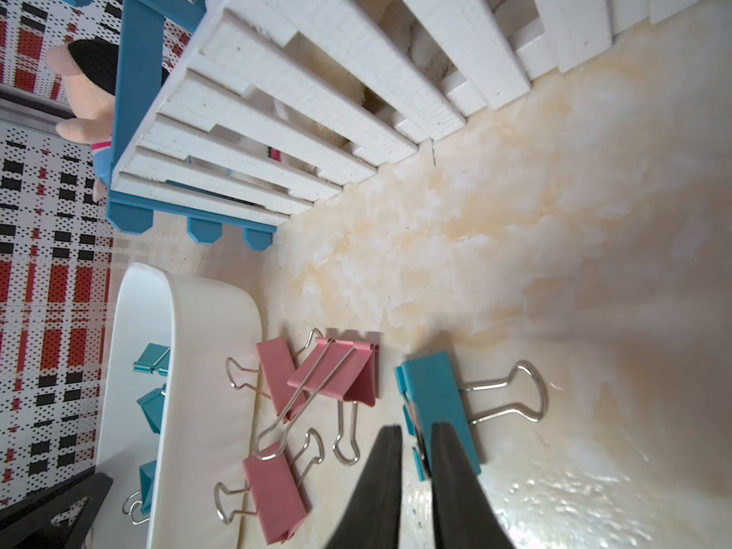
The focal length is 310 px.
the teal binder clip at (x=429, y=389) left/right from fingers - right: 7 millimeters
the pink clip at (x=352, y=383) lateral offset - left: 33 millimeters
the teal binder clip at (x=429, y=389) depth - 137 millimeters
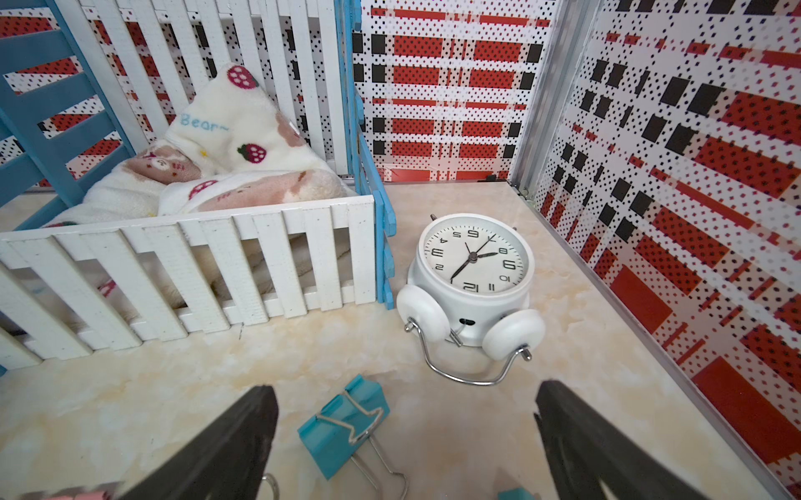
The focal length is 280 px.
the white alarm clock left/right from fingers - right: 45 millimeters
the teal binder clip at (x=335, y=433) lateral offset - left: 40 millimeters
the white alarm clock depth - 214 millimeters
